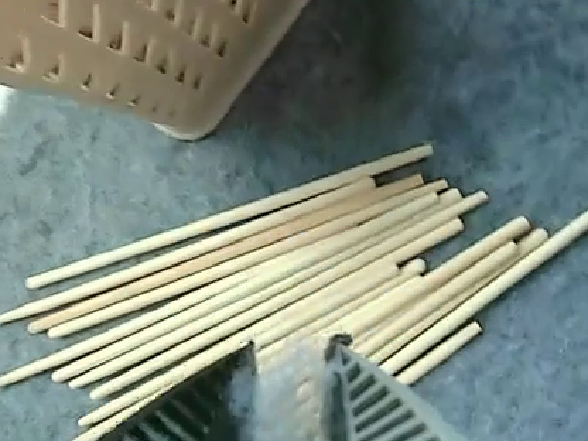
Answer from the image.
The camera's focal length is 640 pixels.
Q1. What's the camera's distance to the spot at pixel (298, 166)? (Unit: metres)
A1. Somewhere near 0.271 metres.

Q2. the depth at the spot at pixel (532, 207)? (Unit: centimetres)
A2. That's 24.7 centimetres.

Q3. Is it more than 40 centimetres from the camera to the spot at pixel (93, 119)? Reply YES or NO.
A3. NO

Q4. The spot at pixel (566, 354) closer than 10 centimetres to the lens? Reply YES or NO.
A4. NO

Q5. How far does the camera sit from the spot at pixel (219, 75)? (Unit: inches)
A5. The depth is 10.1 inches.

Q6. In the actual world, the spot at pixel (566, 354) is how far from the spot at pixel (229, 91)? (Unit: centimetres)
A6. Estimated: 17.0 centimetres.

